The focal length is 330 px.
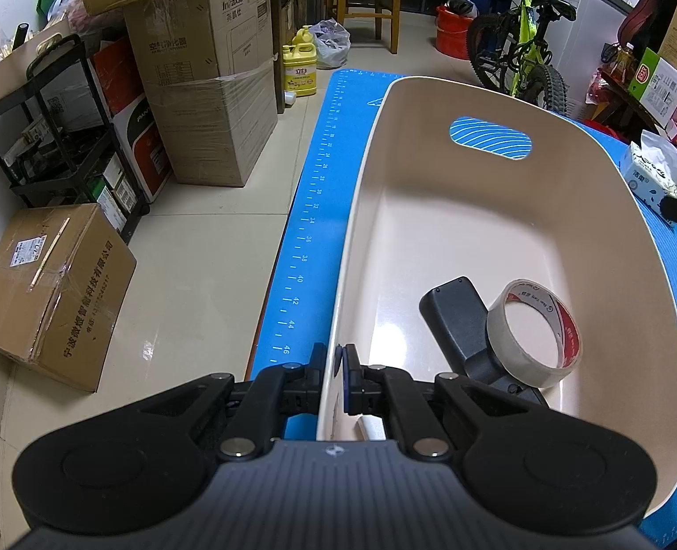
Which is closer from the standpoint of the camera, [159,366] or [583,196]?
[583,196]

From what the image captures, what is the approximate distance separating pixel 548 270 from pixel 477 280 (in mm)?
83

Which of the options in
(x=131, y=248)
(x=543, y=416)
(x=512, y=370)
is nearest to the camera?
(x=543, y=416)

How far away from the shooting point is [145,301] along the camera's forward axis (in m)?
0.74

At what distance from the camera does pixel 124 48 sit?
21.79 inches

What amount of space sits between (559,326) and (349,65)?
1.70 meters

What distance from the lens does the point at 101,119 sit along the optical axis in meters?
0.60

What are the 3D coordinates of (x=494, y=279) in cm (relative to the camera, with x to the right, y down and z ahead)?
(13.5, 0.4, 26.3)

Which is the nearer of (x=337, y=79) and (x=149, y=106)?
(x=337, y=79)

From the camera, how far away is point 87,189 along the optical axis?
2.011 feet

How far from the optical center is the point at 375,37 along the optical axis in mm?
1757

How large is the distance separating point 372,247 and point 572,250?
186 millimetres

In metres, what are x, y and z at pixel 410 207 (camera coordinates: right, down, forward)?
(0.067, -0.064, 0.301)

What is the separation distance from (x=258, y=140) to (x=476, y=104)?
0.88 m

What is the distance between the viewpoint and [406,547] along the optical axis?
0.115ft

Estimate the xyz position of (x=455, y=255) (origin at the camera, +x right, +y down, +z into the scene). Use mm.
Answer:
(102, -17, 275)

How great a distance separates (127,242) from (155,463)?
3.219 feet

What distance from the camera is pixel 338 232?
27.6 cm

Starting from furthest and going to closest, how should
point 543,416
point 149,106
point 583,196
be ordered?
point 149,106 > point 583,196 > point 543,416

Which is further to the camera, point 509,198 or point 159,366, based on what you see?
point 159,366

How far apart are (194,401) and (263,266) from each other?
0.76 meters

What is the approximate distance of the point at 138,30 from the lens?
0.51 meters

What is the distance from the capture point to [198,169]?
0.91 m
